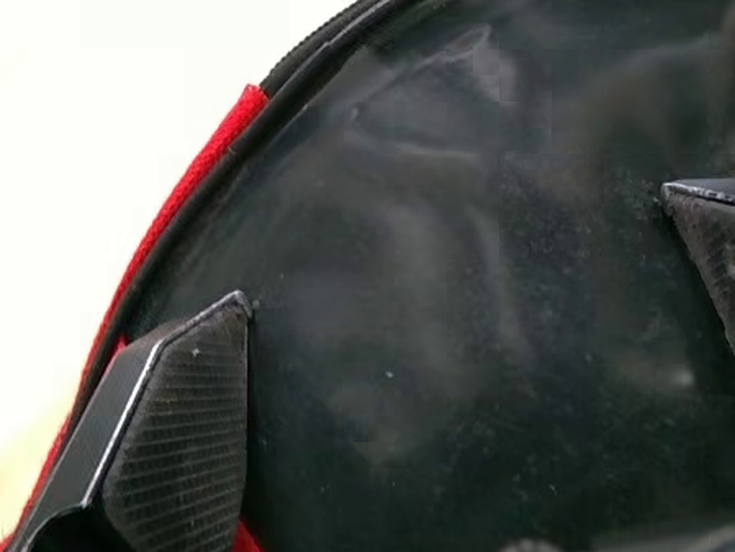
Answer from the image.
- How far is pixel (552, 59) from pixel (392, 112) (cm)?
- approximately 3.0cm
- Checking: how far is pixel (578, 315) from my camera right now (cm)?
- approximately 9.5cm
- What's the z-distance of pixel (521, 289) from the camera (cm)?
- approximately 9.8cm
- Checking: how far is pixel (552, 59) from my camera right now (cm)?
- approximately 11.1cm
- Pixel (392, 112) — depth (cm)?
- approximately 11.1cm
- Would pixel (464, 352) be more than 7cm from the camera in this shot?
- yes
